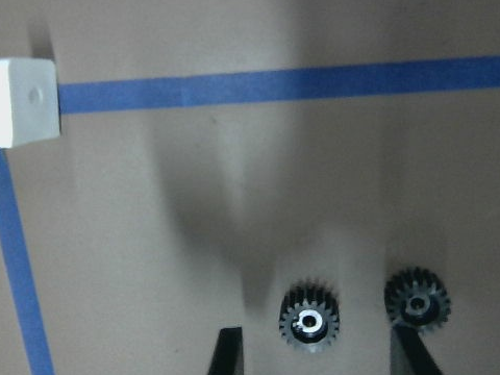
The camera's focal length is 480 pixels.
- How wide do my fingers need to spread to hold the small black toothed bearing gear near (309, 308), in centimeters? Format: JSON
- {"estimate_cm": 2.3}
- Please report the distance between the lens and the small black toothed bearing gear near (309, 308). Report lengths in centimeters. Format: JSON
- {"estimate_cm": 18.3}
